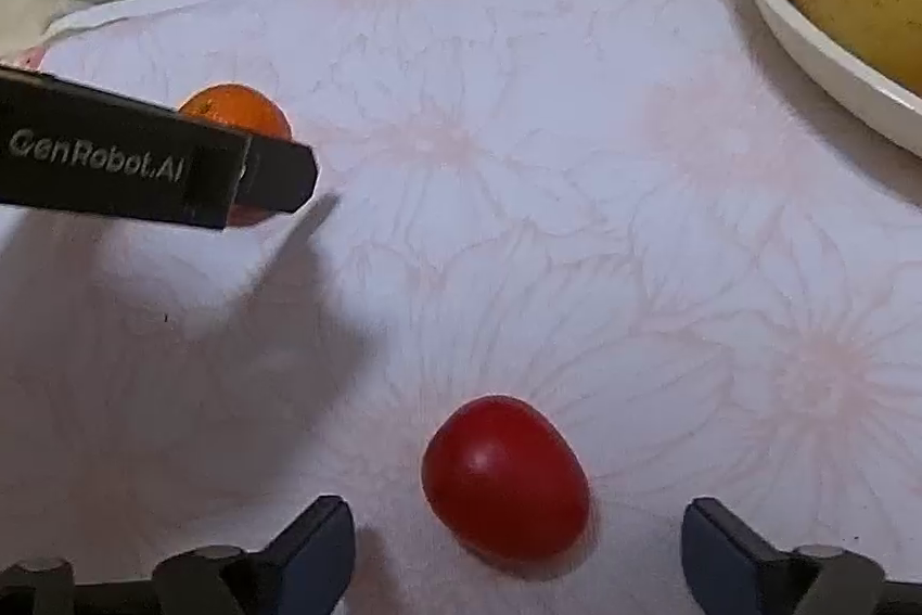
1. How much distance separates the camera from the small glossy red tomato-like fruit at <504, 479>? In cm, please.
About 15.2 cm.
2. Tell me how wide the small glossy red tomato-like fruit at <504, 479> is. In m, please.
About 0.037 m.
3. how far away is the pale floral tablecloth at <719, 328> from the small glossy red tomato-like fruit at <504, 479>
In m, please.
About 0.071 m.
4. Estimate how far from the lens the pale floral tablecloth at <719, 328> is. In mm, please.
About 191 mm.
